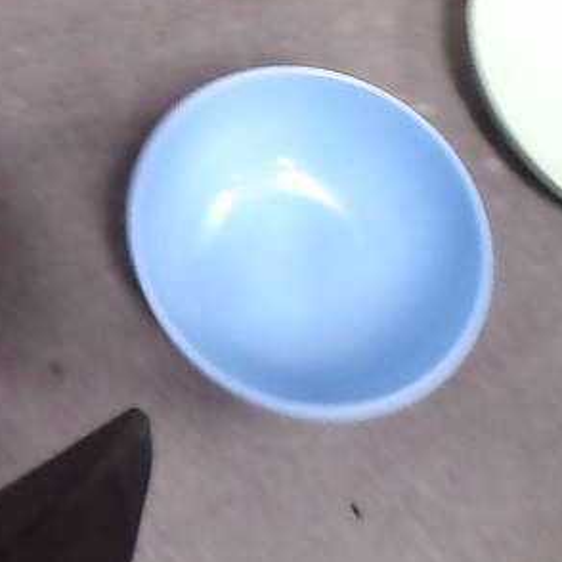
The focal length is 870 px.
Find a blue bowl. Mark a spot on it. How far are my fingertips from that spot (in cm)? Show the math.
Where the fingertips would meet: at (405, 429), depth ≈ 12.3 cm
Blue bowl: at (310, 234), depth ≈ 36.6 cm
Forward = object depth − fingertip depth = 36.6 − 12.3 = 24.3 cm
Right of the fingertips ≈ -3.8 cm
Down from the fingertips ≈ -2.4 cm
Total distance = √(forward² + right² + down²) = √(24.3² + (-3.8)² + (-2.4)²) = 24.7 cm
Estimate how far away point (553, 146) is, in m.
0.436
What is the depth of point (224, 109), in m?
0.336
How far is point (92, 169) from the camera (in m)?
0.354
